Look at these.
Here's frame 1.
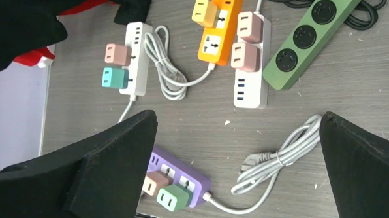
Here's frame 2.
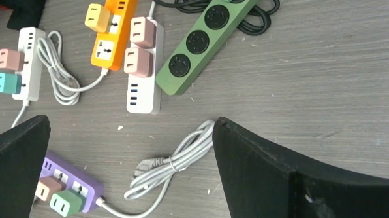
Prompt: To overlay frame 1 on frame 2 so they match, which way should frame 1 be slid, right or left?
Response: left

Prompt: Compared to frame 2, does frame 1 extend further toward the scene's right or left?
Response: left

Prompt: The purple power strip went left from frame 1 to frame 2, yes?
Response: yes

